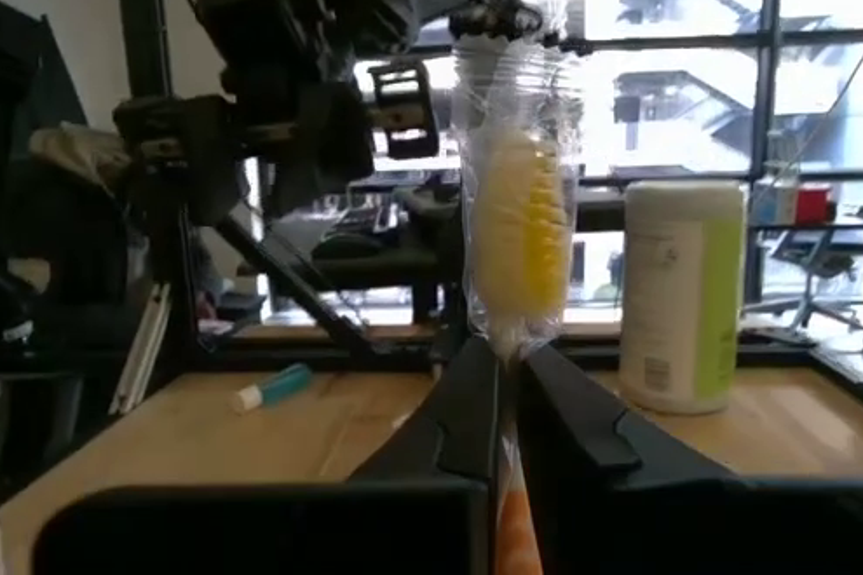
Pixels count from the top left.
(1) Counting pixel columns from the left edge, does the yellow-bristled brush seen at (522, 234) sit in a higher-numbered column than the bottle seen at (684, 216)?
Solution: no
(2) In this photo, which edge of the yellow-bristled brush seen at (522, 234) faces toward the bottle seen at (684, 216): left or right?
Solution: right
(3) Would a depth camera at this viewpoint give the bottle seen at (684, 216) a lesser depth reading than the yellow-bristled brush seen at (522, 234)?
Solution: no
